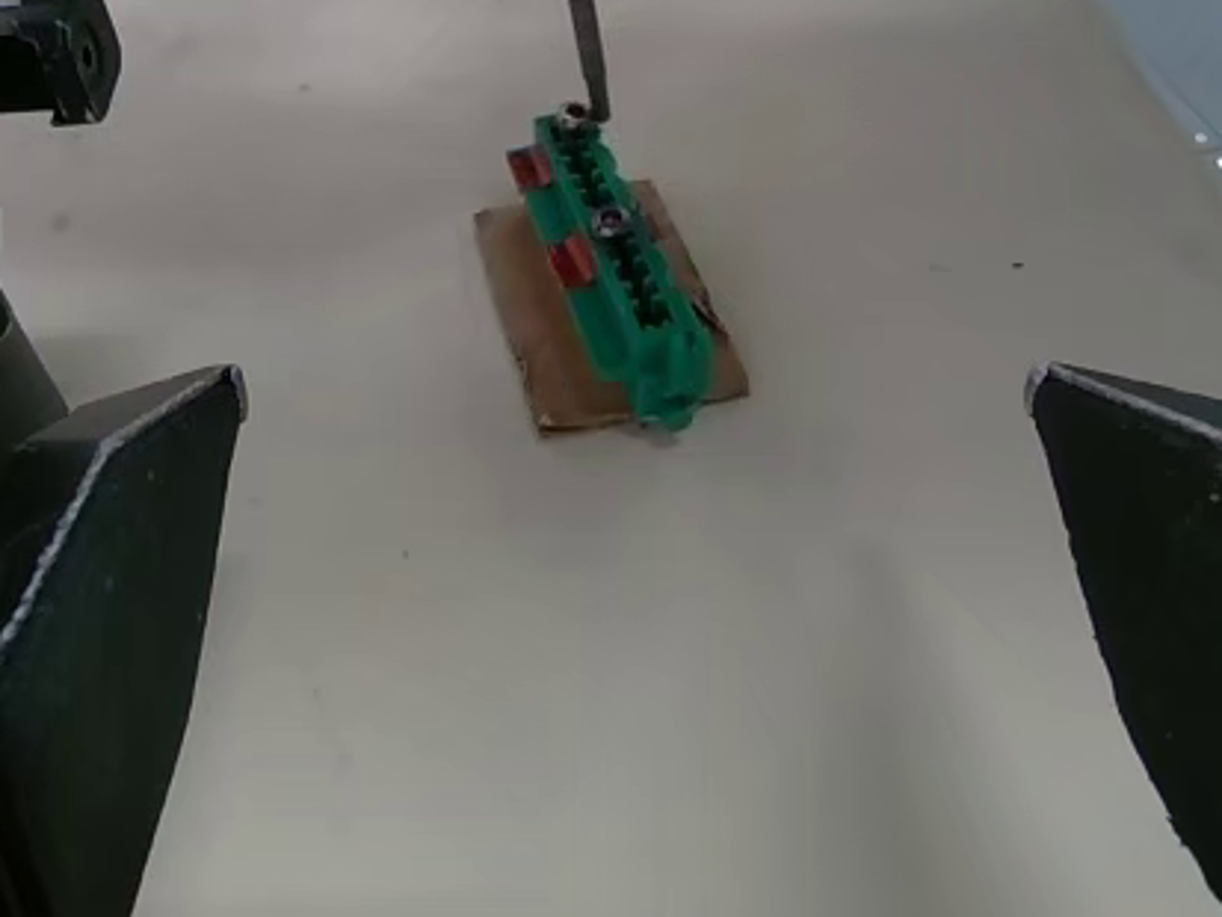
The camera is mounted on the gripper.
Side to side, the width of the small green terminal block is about 0.5 in.
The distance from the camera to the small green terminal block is 5.6 in.
